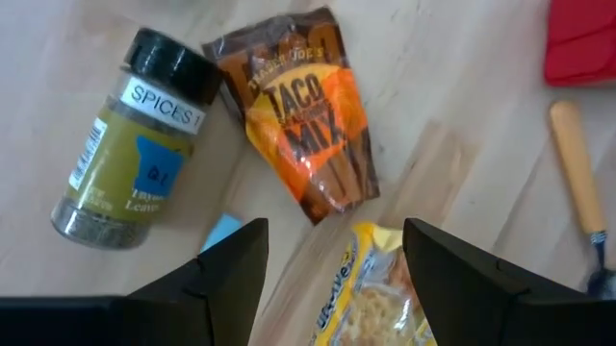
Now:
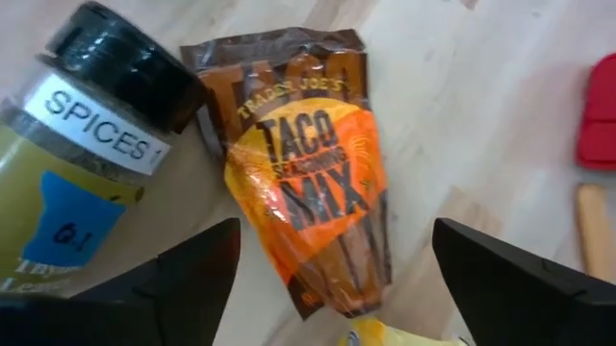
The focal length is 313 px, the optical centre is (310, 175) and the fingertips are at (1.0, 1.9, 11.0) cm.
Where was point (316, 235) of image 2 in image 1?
[310, 161]
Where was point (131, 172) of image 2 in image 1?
[184, 132]
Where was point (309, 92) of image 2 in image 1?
[299, 61]
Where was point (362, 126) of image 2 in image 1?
[342, 81]
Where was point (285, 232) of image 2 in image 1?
[292, 164]
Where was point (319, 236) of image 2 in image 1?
[313, 161]
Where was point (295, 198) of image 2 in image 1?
[296, 140]
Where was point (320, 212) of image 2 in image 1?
[314, 147]
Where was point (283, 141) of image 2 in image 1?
[284, 101]
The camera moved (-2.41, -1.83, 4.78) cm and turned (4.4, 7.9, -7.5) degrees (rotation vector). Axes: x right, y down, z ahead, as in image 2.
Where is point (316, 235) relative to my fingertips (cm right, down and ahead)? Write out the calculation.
Same point in image 1: (310, 161)
Lens distortion: small
Corrected for the turn = (310, 161) rotated by (-4.4, -7.9, 7.5) degrees = (267, 182)
Parallax in y = 182 − 235 = -53 px
Pixels from centre = 182 − 175 = 7 px
Depth = (focal length × move down − pixels from centre × move ahead) ÷ parallax = (313 × (-1.83) − 7 × 4.78) ÷ (-53) = (-572.79 − 33.46) ÷ (-53) = -606.25 ÷ (-53) = 11.4 cm
Right of the camera = (x − centre x) × depth ÷ focal length = (316 − 310) × 11.4 ÷ 313 = 0.2 cm
Down from the camera = (y − centre y) × depth ÷ focal length = (235 − 175) × 11.4 ÷ 313 = 2.2 cm
Offset = (right, down, depth) − fingertips = (0.2, 2.2, 11.4) − (1.0, 1.9, 11.0) = (-0.8, 0.3, 0.4) cm
Would the fingertips close on that exact spot? yes
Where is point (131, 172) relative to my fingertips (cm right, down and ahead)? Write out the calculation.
Same point in image 1: (184, 132)
Lens distortion: small
Corrected for the turn = (184, 132) rotated by (-4.4, -7.9, 7.5) degrees = (138, 134)
Parallax in y = 134 − 172 = -38 px
Pixels from centre = 134 − 175 = -41 px
Depth = (focal length × move down − pixels from centre × move ahead) ÷ parallax = (313 × (-1.83) − (-41) × 4.78) ÷ (-38) = (-572.79 − (-195.98)) ÷ (-38) = -376.81 ÷ (-38) = 9.9 cm
Right of the camera = (x − centre x) × depth ÷ focal length = (131 − 310) × 9.9 ÷ 313 = -5.7 cm
Down from the camera = (y − centre y) × depth ÷ focal length = (172 − 175) × 9.9 ÷ 313 = -0.1 cm
Offset = (right, down, depth) − fingertips = (-5.7, -0.1, 9.9) − (1.0, 1.9, 11.0) = (-6.7, -2.0, -1.1) cm
Would the fingertips close on that exact spot? no
